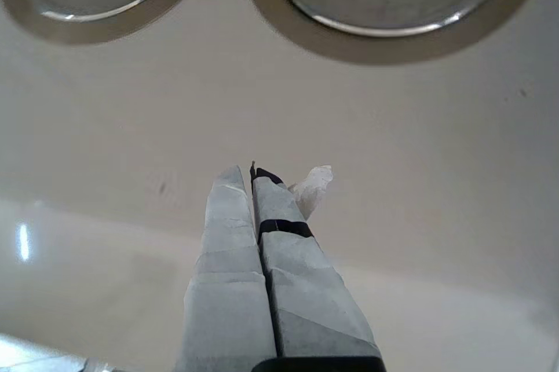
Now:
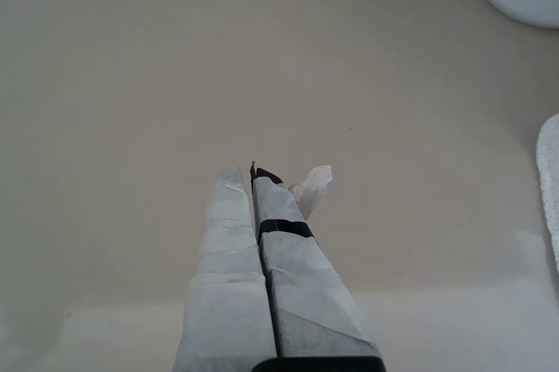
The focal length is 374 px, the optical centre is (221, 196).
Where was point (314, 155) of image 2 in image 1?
[392, 286]
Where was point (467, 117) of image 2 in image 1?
[523, 285]
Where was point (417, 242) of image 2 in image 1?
[448, 370]
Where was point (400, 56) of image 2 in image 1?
[485, 217]
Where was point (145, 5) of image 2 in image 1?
[291, 127]
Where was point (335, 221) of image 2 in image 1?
[394, 339]
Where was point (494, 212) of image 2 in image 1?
[516, 365]
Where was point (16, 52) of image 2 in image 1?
[196, 152]
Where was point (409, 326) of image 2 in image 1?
out of view
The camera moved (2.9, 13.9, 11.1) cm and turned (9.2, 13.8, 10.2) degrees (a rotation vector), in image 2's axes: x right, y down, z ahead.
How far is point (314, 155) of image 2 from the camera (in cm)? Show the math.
Same point in image 1: (392, 286)
Lens distortion: small
Corrected for the turn = (392, 286) rotated by (-9.2, -13.8, -10.2) degrees = (315, 319)
Disparity in y = 319 - 155 = 164 px
Pixels from centre = 319 - 196 = 123 px
Depth = (focal length · move down - pixels from centre · move ahead) / disparity = (374 · 13.9 - 123 · 11.1) / 164 = (5198.6 - 1365.3) / 164 = 3833.3 / 164 = 23.4 cm
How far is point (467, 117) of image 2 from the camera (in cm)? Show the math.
Same point in image 1: (523, 285)
Lens distortion: small
Corrected for the turn = (523, 285) rotated by (-9.2, -13.8, -10.2) degrees = (418, 290)
Disparity in y = 290 - 117 = 173 px
Pixels from centre = 290 - 196 = 94 px
Depth = (focal length · move down - pixels from centre · move ahead) / disparity = (374 · 13.9 - 94 · 11.1) / 173 = (5198.6 - 1043.4) / 173 = 4155.2 / 173 = 24.0 cm
